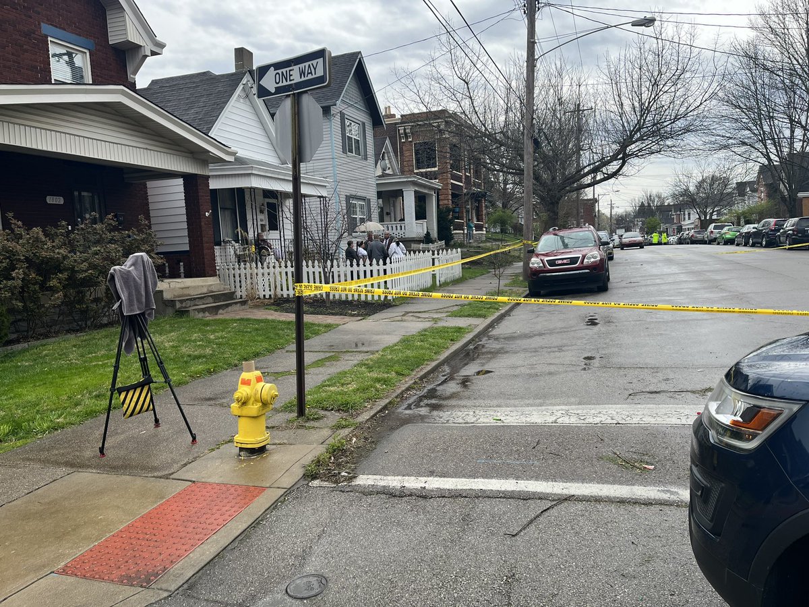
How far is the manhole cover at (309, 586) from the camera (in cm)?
303.5
